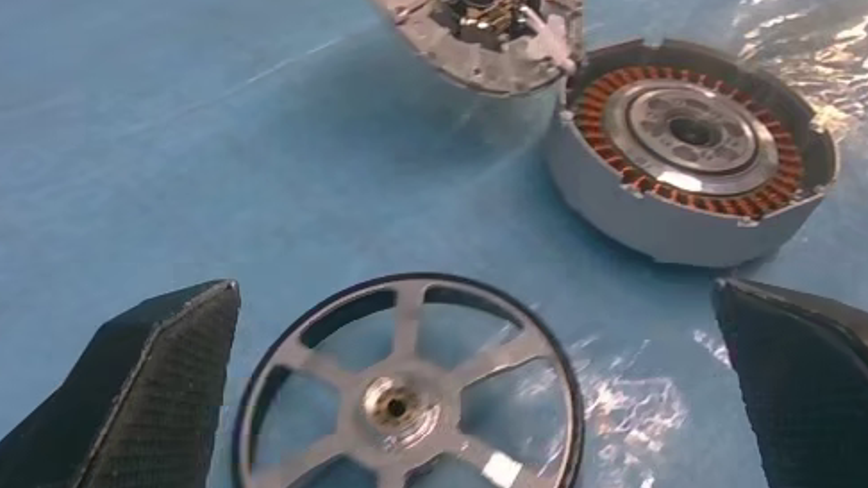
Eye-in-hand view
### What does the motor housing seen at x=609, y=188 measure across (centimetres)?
8.7 centimetres

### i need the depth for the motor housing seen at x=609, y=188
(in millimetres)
218 millimetres

